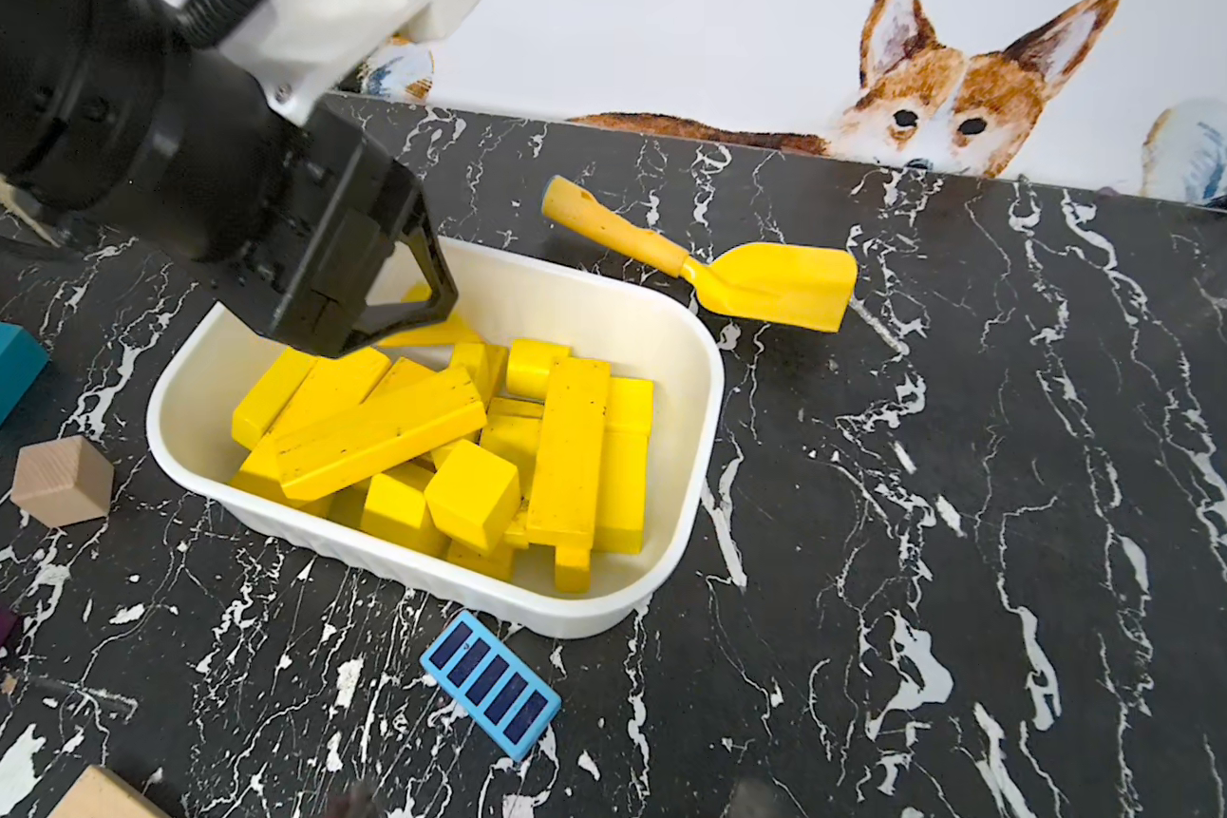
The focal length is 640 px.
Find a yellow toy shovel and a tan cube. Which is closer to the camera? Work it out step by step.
Yellow toy shovel: pixel (769, 283), depth ≈ 38.4 cm
Tan cube: pixel (61, 473), depth ≈ 30.6 cm
Comparison: 30.6 < 38.4
Closer: tan cube
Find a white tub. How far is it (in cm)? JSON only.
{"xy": [624, 327], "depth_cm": 33.3}
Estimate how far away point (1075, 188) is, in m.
0.49
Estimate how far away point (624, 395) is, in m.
0.33
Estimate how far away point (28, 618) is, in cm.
30.1
